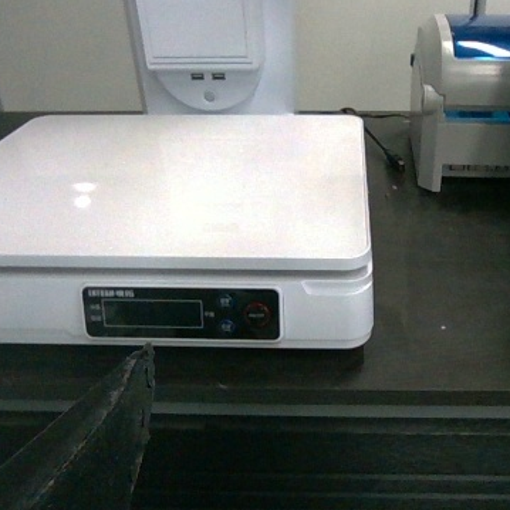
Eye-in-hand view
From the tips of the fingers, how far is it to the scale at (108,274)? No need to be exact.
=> Something like 12 inches.
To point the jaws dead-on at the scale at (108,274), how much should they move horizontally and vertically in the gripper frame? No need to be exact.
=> Move 6 inches left and 6 inches down.
